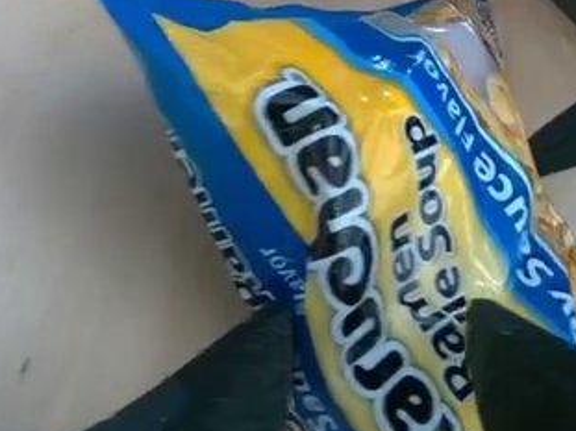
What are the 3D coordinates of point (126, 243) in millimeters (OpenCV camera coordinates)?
(-31, 5, 119)

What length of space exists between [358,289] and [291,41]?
0.142ft

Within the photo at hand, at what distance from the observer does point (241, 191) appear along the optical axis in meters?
0.097

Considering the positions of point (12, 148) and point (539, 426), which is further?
point (12, 148)

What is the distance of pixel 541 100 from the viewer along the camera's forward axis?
0.870 ft

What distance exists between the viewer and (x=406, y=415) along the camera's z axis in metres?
0.099

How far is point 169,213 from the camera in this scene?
5.02 inches

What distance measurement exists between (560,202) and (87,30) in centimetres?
19.0

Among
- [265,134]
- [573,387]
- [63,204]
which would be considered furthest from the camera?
[63,204]

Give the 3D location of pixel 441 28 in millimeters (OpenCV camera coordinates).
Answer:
(32, -39, 122)

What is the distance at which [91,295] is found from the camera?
0.364 ft

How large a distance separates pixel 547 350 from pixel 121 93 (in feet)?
0.324

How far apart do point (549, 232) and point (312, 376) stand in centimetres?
5.8

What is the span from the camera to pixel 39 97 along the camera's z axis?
0.120 m

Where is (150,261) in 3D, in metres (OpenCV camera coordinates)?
(-0.027, 0.009, 0.121)

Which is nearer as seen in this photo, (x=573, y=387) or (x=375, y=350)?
(x=573, y=387)

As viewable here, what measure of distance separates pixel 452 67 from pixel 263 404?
2.96 inches

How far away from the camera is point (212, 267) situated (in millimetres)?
128

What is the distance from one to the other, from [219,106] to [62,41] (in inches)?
2.13

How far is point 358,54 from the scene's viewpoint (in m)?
0.106

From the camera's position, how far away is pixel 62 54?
4.99 inches

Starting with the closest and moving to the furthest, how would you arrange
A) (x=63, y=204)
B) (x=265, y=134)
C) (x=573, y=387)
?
(x=573, y=387), (x=265, y=134), (x=63, y=204)

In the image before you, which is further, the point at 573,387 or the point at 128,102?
the point at 128,102
